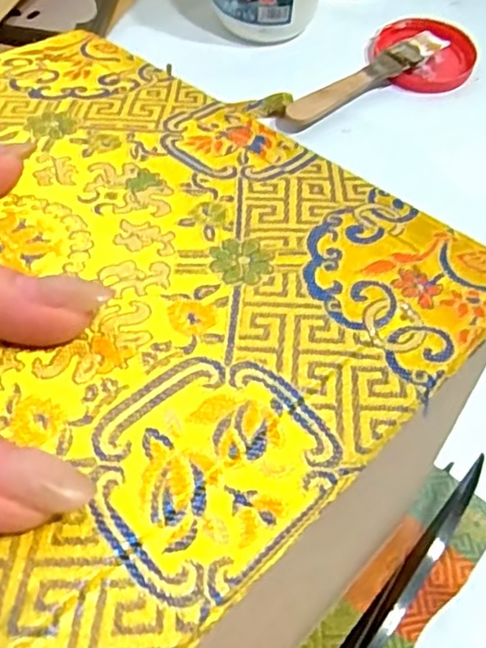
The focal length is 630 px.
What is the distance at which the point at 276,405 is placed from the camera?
0.121 metres

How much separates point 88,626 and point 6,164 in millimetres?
108

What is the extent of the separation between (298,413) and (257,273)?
0.121ft

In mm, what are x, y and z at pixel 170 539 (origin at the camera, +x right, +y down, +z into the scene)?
(-12, 35, 104)

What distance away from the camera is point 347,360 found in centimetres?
13.0

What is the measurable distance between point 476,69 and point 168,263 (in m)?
0.384

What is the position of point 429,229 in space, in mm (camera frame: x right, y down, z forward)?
(47, -24, 159)

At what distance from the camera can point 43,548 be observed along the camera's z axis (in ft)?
0.328

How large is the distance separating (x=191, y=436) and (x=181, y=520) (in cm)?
1.5

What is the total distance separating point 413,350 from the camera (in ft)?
0.438

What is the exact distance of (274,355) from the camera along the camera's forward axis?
128 mm

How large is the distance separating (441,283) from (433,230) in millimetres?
19

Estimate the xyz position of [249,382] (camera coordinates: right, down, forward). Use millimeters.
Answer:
(1, 11, 123)

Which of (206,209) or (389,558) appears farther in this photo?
(389,558)

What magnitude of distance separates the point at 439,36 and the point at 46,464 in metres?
0.456

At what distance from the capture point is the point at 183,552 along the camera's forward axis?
0.103 metres

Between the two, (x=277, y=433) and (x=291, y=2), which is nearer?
(x=277, y=433)

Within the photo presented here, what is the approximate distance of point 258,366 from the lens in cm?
12.5

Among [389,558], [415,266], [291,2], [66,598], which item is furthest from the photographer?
[291,2]

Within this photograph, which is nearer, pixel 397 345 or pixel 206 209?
pixel 397 345

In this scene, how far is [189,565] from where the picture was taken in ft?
0.334

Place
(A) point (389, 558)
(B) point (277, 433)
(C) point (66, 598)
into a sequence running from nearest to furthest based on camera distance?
(C) point (66, 598), (B) point (277, 433), (A) point (389, 558)

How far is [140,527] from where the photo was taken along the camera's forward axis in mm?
104
